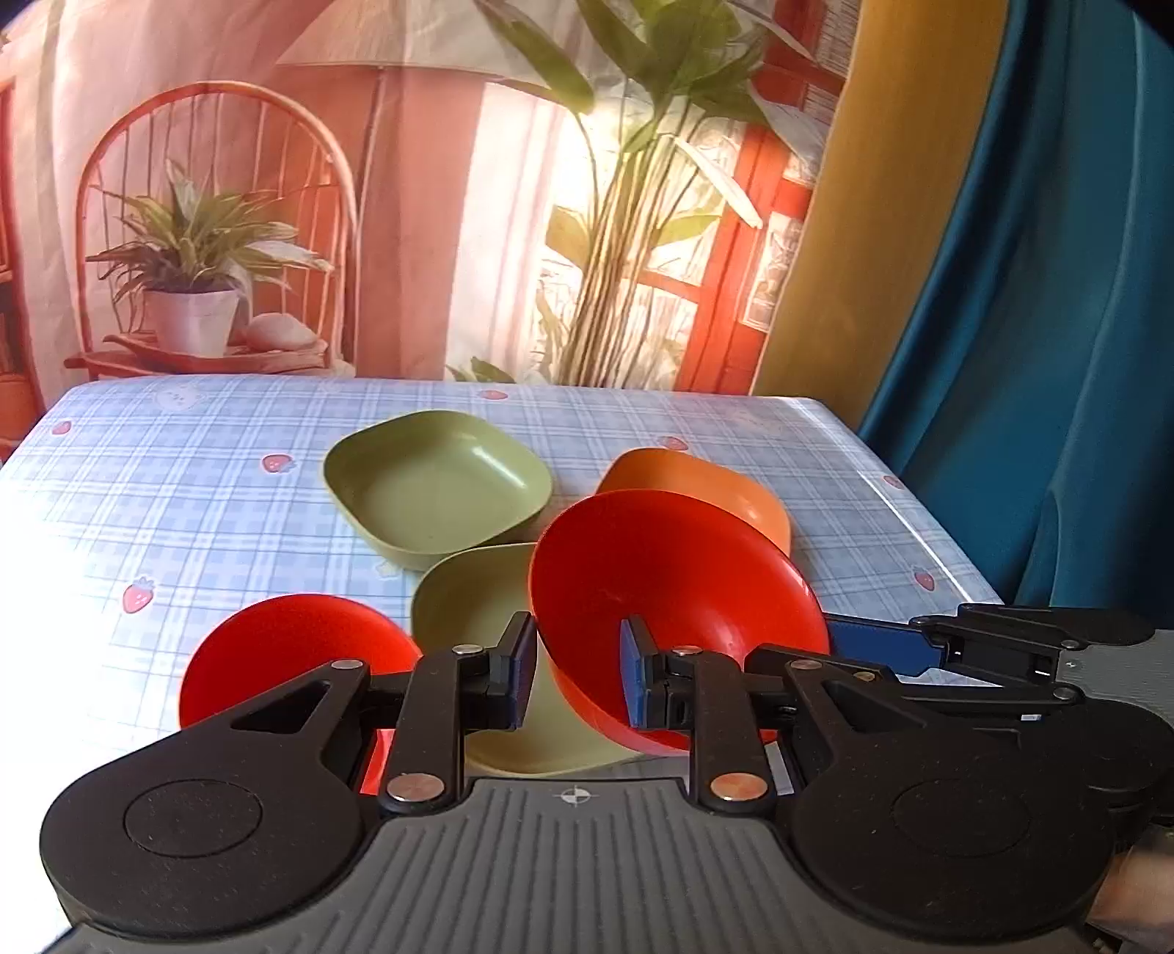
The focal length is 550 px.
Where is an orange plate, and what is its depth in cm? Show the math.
Position in the image: (654, 468)
Edges: (613, 463), (789, 520)
Span in the image = √((789 - 613)² + (520 - 463)²) = 185 px
Actual span ≈ 14.6 cm
Depth = focal length × actual span / span in the image = 550 × 14.6 / 185 = 43.4 cm
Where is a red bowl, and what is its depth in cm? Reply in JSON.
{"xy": [283, 637], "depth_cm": 23.4}
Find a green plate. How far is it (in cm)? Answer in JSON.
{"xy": [430, 485], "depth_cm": 40.1}
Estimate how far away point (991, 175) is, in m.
0.491
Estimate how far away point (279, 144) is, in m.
0.427
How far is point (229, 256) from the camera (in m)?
0.490
